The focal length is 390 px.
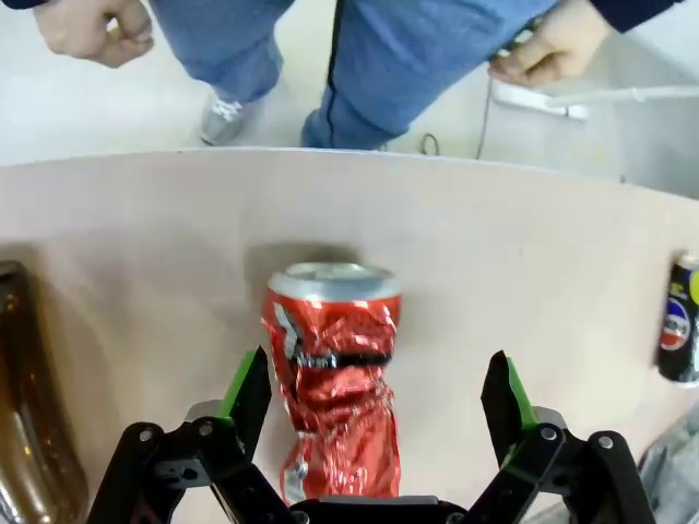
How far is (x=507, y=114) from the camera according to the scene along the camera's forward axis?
94.9 centimetres

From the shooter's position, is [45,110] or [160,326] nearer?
[160,326]

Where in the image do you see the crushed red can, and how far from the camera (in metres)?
(331, 371), 0.129 metres

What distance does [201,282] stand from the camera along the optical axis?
0.496ft

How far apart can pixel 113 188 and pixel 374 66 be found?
1.110 feet

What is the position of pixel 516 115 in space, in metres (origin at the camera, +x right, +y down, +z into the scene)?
(0.436, -0.461, 0.960)

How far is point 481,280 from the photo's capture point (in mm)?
195

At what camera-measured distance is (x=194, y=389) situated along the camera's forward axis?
0.520ft

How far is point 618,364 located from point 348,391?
0.246 metres

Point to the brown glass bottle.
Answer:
(27, 404)

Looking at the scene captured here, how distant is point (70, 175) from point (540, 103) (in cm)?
114.0

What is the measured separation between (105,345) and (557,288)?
0.239 metres

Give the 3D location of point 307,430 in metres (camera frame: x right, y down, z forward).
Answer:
(-0.018, 0.054, 0.135)

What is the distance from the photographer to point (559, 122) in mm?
1025

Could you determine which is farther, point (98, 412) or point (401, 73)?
point (401, 73)

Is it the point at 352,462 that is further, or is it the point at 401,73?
the point at 401,73

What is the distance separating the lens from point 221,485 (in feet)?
0.257

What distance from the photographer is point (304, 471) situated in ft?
0.452

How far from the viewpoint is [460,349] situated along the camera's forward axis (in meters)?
0.199
